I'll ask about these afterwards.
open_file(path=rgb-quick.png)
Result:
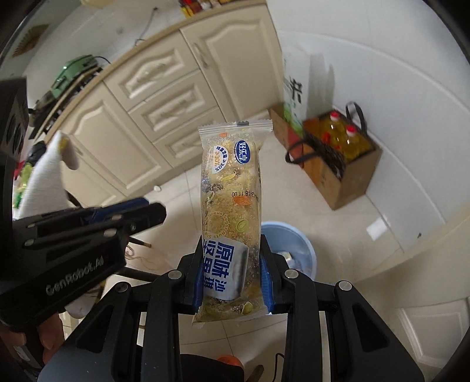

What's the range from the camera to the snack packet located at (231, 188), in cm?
9.9
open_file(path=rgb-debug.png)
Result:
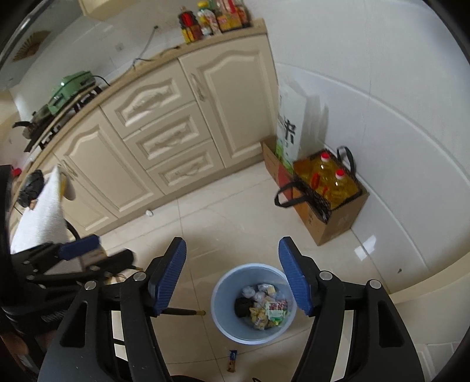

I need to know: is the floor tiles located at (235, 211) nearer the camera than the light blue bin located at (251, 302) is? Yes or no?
No.
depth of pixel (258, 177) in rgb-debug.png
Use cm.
104.2
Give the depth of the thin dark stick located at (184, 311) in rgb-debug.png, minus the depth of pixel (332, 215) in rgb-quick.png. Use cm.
-11.0
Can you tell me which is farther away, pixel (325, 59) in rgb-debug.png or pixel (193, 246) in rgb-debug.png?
pixel (193, 246) in rgb-debug.png
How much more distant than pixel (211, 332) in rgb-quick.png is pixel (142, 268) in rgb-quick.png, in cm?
28.1
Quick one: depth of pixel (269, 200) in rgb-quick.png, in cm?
80.7
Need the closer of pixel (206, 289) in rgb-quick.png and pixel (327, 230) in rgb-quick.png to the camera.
pixel (206, 289) in rgb-quick.png
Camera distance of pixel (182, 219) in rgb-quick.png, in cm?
91.2
